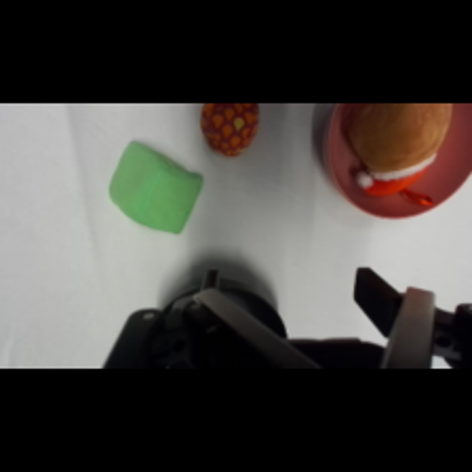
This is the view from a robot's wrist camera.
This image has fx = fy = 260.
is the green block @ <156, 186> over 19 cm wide nope
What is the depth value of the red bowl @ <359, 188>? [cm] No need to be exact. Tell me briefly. The red bowl @ <359, 188> lies at roughly 33 cm from the camera.
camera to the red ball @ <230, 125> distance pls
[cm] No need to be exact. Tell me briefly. From the viewpoint of this photo, the red ball @ <230, 125> is 26 cm away.
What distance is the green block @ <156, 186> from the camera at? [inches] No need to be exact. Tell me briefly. In camera coordinates, the green block @ <156, 186> has a depth of 11 in.
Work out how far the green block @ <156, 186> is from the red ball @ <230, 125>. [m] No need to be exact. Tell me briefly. distance from the green block @ <156, 186> to the red ball @ <230, 125> is roughly 0.10 m
